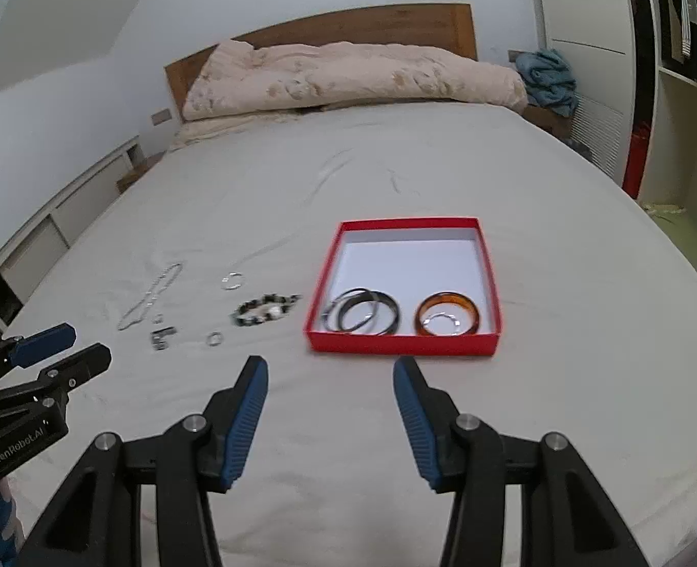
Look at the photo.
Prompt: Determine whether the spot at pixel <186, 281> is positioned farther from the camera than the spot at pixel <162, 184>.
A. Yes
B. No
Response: B

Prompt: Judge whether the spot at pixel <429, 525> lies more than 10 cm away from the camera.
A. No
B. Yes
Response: B

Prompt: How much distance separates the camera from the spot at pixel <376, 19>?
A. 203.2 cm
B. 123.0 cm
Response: B

